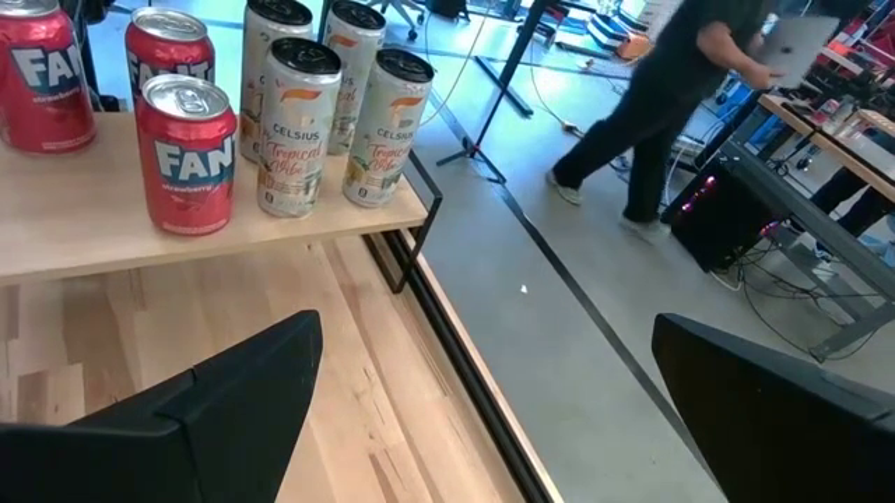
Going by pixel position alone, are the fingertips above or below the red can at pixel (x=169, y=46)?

below

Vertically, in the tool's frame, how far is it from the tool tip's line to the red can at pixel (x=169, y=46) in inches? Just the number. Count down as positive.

-3.3

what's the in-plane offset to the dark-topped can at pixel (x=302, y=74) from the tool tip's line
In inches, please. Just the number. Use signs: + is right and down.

[-4.9, -2.4]

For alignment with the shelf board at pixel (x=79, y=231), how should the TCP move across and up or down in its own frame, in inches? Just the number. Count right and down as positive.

[-12.1, 2.1]

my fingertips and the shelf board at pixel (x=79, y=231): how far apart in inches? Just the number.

15.5

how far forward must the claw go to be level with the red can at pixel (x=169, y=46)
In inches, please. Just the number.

11.8

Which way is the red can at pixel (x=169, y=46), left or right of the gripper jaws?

left

